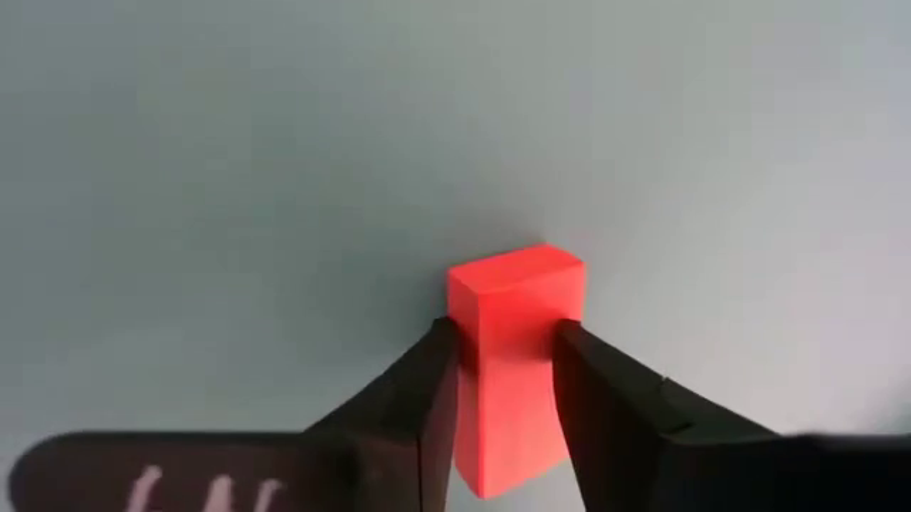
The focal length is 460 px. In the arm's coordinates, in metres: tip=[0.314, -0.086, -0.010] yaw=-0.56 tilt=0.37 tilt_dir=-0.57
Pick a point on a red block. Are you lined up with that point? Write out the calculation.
Red block: pixel (511, 361)
Where the gripper would land: (503, 336)
Error right in the image ≈ -0.002 m
Error up in the image ≈ 0.000 m
Image right, in the arm's axes = (cos(yaw), sin(yaw)) = (cos(-0.56), sin(-0.56)) = (0.847, -0.531)
Image up, in the arm's axes = (-sin(yaw), cos(yaw)) = (0.531, 0.847)
Move = error right × image right + error up × image up = -0.002 × (0.847, -0.531) + 0.000 × (0.531, 0.847) = (-0.002, 0.001) m
New position = tip + move = (0.314, -0.086) + (-0.002, 0.001) = (0.312, -0.085) m
Distance to move = √((-0.002)² + 0.001²) = 0.002 m
Lined up (within 0.02 m)? 0.002 < 0.02, so yes
